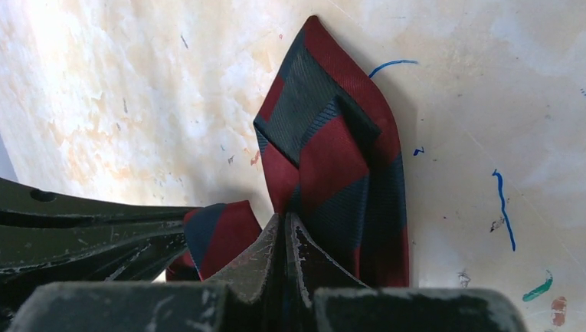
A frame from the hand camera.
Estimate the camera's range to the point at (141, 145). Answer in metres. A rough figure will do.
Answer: Approximately 0.23m.
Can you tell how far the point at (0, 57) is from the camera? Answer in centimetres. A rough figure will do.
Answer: Approximately 40cm.
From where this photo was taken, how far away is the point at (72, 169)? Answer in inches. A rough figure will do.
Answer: It's about 14in away.
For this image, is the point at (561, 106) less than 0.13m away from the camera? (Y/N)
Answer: Y
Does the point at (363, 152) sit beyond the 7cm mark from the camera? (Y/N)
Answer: Y
